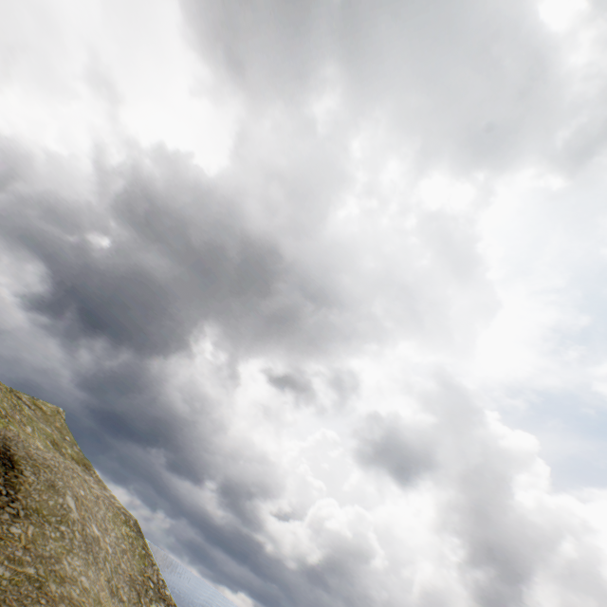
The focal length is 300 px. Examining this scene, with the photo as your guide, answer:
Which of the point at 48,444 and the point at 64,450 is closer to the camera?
the point at 48,444

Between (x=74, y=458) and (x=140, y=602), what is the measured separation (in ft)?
83.2

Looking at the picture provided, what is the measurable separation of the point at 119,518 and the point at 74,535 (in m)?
17.1

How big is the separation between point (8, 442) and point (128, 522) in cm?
2100

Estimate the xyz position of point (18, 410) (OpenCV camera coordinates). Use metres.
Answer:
(-38.15, 14.28, 40.62)

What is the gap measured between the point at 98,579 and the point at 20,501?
9.53 meters

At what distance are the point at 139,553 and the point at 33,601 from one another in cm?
2540

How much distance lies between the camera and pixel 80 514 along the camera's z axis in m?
28.8

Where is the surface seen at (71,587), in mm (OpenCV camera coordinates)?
(-16105, 19728, 21078)

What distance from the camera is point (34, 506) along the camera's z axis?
2461 cm

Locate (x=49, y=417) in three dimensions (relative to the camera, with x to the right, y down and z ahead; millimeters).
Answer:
(-44279, 19946, 52969)

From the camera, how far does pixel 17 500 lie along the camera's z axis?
23.6 m

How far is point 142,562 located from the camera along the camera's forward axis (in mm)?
37281

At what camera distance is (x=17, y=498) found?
23828 millimetres

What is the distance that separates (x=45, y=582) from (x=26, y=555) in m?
2.30

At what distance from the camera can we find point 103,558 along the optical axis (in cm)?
2916

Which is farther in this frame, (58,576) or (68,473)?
(68,473)

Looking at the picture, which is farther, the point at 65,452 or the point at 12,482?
the point at 65,452

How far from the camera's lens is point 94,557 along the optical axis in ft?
89.3

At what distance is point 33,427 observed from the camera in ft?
137

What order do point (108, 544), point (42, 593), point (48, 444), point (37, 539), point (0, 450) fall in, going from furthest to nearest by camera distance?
point (48, 444) → point (108, 544) → point (0, 450) → point (37, 539) → point (42, 593)

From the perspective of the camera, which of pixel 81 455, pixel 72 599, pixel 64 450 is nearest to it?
pixel 72 599

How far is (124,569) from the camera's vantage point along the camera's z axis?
32500 mm
